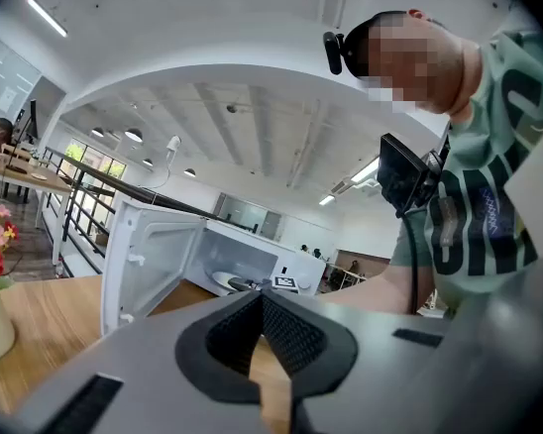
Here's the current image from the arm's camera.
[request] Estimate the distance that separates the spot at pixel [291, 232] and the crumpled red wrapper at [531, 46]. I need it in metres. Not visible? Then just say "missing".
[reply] missing
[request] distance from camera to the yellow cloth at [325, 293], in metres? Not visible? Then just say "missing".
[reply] missing
